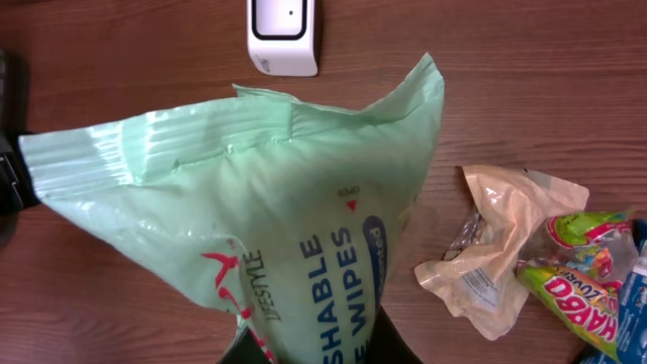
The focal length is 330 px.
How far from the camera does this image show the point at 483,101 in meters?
0.418

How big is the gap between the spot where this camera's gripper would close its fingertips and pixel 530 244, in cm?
35.7

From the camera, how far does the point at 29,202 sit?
270mm

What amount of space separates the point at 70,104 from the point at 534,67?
71.5 cm

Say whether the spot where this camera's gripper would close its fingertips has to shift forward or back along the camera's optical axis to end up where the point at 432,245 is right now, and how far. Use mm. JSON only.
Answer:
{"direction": "forward", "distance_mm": 319}

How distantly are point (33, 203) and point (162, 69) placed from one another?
32.2cm

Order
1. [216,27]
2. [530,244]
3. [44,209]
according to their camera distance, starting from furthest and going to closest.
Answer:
[44,209] → [216,27] → [530,244]

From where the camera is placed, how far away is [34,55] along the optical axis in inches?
23.07

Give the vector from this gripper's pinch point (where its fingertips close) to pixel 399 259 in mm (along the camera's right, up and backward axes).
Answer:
(102, -66, -326)

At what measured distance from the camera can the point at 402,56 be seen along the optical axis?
445 millimetres

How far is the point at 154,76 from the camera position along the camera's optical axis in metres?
0.527

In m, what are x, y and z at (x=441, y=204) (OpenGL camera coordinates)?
(0.153, -0.031, -0.416)

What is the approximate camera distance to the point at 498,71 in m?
0.417

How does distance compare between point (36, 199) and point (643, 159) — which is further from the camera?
point (643, 159)

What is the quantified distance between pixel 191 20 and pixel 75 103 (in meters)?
0.249

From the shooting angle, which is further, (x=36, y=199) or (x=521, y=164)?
(x=521, y=164)

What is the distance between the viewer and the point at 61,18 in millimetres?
582

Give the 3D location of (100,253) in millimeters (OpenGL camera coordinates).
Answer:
(-349, -116, -516)

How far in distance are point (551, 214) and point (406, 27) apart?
296 mm

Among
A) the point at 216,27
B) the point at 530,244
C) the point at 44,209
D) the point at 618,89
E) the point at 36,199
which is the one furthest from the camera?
the point at 44,209

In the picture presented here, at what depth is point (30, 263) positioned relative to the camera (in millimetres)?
544

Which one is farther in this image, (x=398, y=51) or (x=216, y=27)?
(x=216, y=27)

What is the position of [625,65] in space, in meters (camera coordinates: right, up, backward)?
(0.363, 0.137, -0.388)

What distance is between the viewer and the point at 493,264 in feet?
1.150

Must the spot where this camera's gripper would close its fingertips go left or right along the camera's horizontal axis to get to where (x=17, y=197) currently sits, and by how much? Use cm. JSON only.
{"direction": "left", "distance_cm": 24.7}

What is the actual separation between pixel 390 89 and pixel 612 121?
263 mm

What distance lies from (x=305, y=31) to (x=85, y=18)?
43.9 centimetres
